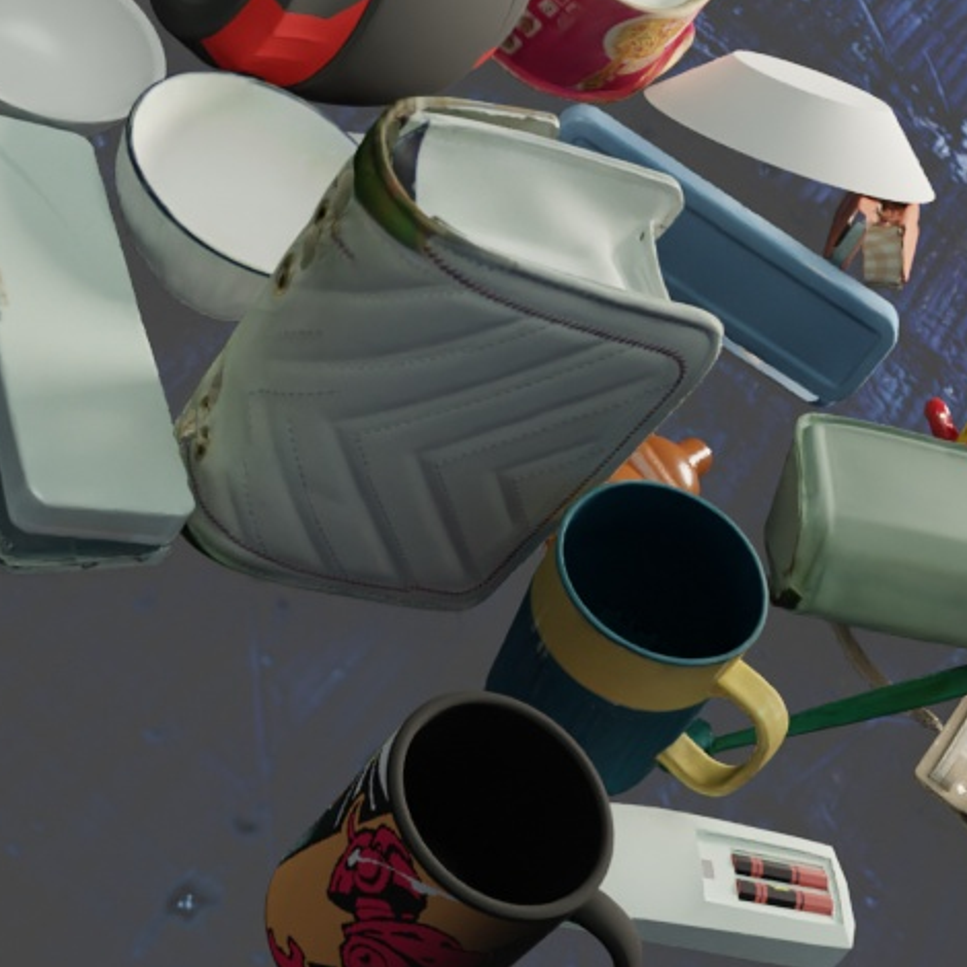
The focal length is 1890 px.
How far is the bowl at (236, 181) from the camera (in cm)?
79.7
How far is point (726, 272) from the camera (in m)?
0.938
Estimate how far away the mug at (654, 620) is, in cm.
72.3
